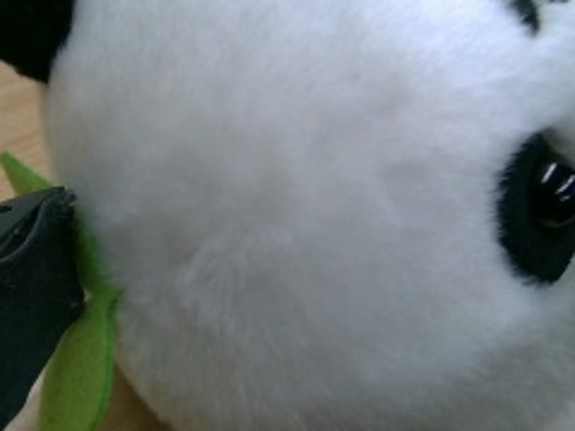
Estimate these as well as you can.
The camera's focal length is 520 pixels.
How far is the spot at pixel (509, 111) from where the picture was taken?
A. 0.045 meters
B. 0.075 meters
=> B. 0.075 meters
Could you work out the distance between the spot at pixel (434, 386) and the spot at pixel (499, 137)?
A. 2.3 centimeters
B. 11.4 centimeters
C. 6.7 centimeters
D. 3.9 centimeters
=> D. 3.9 centimeters
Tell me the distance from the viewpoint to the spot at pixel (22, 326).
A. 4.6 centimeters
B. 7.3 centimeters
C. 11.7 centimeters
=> B. 7.3 centimeters
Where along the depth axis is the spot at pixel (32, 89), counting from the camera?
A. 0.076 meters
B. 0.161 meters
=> B. 0.161 meters
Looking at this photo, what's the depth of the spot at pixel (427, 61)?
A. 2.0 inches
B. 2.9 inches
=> B. 2.9 inches
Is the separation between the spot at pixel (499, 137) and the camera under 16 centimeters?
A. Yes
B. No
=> A. Yes
